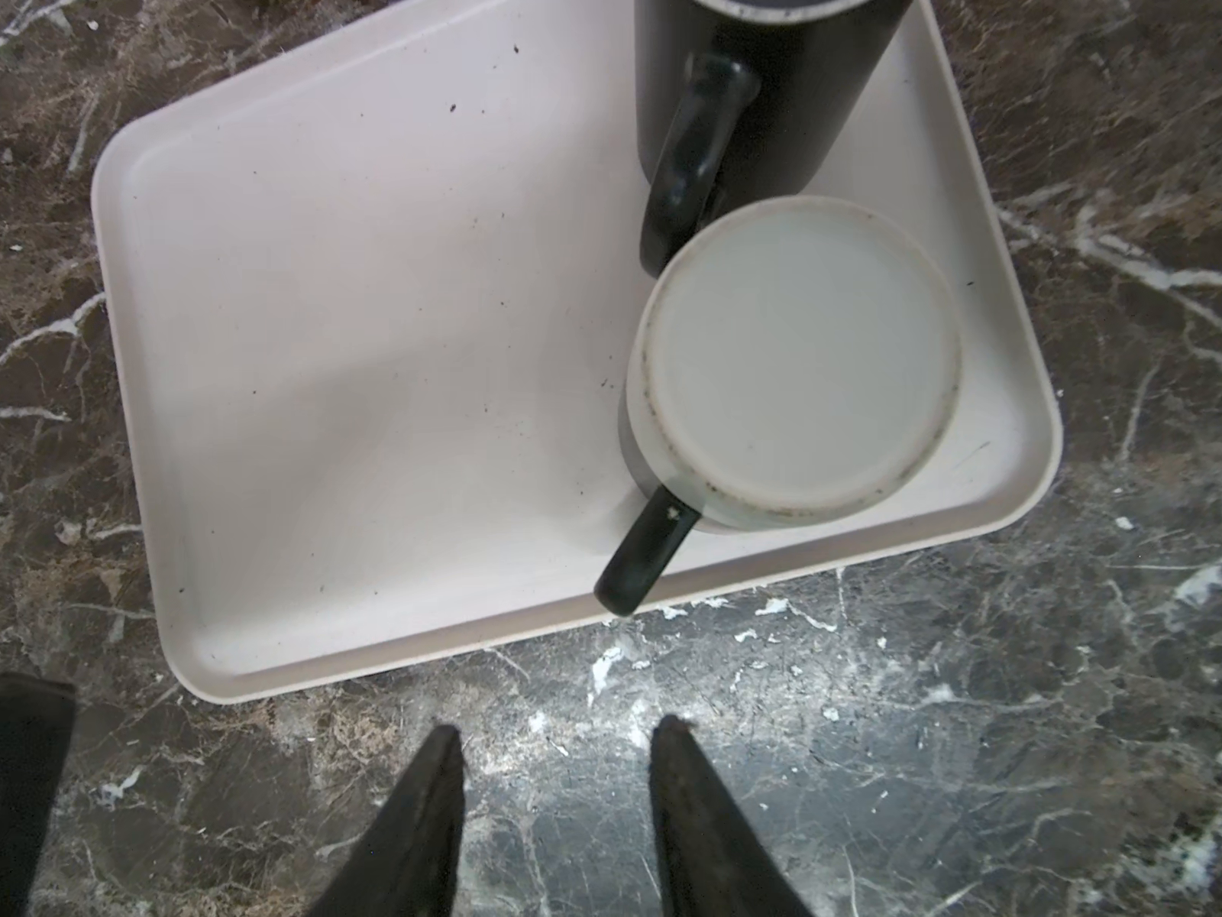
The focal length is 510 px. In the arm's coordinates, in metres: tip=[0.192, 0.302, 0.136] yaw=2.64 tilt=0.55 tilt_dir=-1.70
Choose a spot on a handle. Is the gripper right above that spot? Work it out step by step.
Handle: at (720, 90)
Spot straight below the gripper: (617, 593)
Gap right in the image ≈ 0.036 m
Gap up in the image ≈ 0.143 m
Image right, in the arm's axes = (cos(yaw), sin(yaw)) = (cos(2.64), sin(2.64)) = (-0.877, 0.481)
Image up, in the arm's axes = (-sin(yaw), cos(yaw)) = (-0.481, -0.877)
Move = gap right · image right + gap up · image up = 0.036 · (-0.877, 0.481) + 0.143 · (-0.481, -0.877) = (-0.100, -0.108) m
Target = tip + move = (0.192, 0.302) + (-0.100, -0.108) = (0.092, 0.194) m
Length of the move = √((-0.100)² + (-0.108)²) = 0.147 m
Lined up (within 0.02 m)? 0.147 ≥ 0.02, so no
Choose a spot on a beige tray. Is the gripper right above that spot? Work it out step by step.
Beige tray: at (369, 221)
Spot straight below the gripper: (617, 593)
Gap right in the image ≈ -0.116 m
Gap up in the image ≈ 0.160 m
Image right, in the arm's axes = (cos(yaw), sin(yaw)) = (cos(2.64), sin(2.64)) = (-0.877, 0.481)
Image up, in the arm's axes = (-sin(yaw), cos(yaw)) = (-0.481, -0.877)
Move = gap right · image right + gap up · image up = -0.116 · (-0.877, 0.481) + 0.160 · (-0.481, -0.877) = (0.025, -0.196) m
Target = tip + move = (0.192, 0.302) + (0.025, -0.196) = (0.217, 0.106) m
Length of the move = √(0.025² + (-0.196)²) = 0.198 m
Lined up (within 0.02 m)? 0.198 ≥ 0.02, so no
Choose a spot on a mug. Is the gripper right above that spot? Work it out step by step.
Mug: at (796, 351)
Spot straight below the gripper: (617, 593)
Gap right in the image ≈ 0.050 m
Gap up in the image ≈ 0.072 m
Image right, in the arm's axes = (cos(yaw), sin(yaw)) = (cos(2.64), sin(2.64)) = (-0.877, 0.481)
Image up, in the arm's axes = (-sin(yaw), cos(yaw)) = (-0.481, -0.877)
Move = gap right · image right + gap up · image up = 0.050 · (-0.877, 0.481) + 0.072 · (-0.481, -0.877) = (-0.078, -0.039) m
Target = tip + move = (0.192, 0.302) + (-0.078, -0.039) = (0.114, 0.263) m
Length of the move = √((-0.078)² + (-0.039)²) = 0.087 m
Lined up (within 0.02 m)? 0.087 ≥ 0.02, so no
